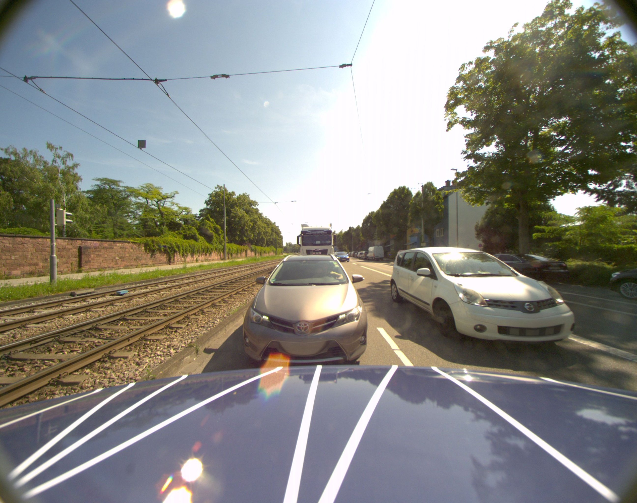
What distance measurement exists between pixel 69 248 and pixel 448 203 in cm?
3781

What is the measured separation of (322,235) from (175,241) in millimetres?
15702

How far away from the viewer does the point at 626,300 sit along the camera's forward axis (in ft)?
23.3

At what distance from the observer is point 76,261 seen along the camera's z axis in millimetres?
13250

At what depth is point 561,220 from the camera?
50.5ft

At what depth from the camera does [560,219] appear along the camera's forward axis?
50.6 ft

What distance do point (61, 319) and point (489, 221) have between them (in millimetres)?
26466

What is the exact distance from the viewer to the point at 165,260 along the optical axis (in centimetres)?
2076

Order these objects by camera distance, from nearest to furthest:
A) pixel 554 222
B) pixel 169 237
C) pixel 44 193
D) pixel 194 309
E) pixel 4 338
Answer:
1. pixel 4 338
2. pixel 194 309
3. pixel 554 222
4. pixel 169 237
5. pixel 44 193

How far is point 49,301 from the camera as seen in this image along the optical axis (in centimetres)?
708

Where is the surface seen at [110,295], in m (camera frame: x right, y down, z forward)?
(-7.74, 1.54, 8.28)

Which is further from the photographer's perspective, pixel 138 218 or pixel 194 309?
pixel 138 218

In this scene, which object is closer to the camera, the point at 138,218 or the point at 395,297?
the point at 395,297

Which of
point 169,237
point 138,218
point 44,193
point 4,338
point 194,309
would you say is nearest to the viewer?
point 4,338

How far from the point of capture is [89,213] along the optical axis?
27716 mm

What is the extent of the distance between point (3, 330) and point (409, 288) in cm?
847

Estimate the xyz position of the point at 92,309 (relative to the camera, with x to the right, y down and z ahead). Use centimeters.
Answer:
(-629, 155, 619)

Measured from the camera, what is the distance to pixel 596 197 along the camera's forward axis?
2219cm

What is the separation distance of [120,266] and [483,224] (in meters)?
29.7

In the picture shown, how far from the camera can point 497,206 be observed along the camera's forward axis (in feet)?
61.0

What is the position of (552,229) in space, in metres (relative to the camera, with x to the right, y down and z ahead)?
(16.46, -1.77, 15.84)

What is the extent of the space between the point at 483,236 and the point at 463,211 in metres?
11.1

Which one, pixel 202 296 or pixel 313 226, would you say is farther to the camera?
pixel 313 226
